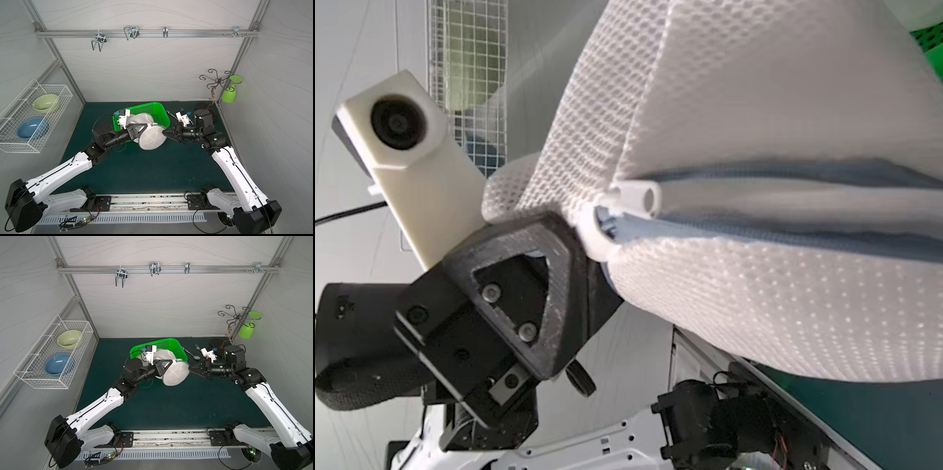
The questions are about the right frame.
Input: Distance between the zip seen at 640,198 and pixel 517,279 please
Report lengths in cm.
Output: Approximately 8 centimeters.
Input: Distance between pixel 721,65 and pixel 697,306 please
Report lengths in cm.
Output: Approximately 6 centimeters.
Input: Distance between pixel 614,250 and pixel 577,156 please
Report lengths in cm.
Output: Approximately 3 centimeters.
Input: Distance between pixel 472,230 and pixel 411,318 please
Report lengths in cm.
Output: Approximately 4 centimeters.
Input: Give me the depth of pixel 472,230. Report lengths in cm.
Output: I'd say 20 centimeters.
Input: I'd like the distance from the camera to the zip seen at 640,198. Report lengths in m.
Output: About 0.12 meters.
